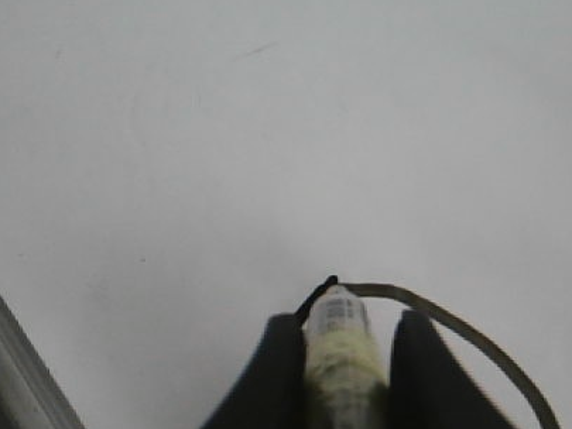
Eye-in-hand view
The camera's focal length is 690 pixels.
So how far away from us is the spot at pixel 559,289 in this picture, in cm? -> About 17.9 cm.
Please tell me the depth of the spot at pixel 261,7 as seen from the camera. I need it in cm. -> About 22.9 cm.
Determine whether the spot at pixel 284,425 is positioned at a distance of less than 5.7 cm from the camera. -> No.
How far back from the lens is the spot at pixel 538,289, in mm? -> About 180 mm.
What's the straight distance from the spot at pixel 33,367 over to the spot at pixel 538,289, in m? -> About 0.155 m.
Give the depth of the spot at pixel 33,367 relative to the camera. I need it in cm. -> About 22.8 cm.
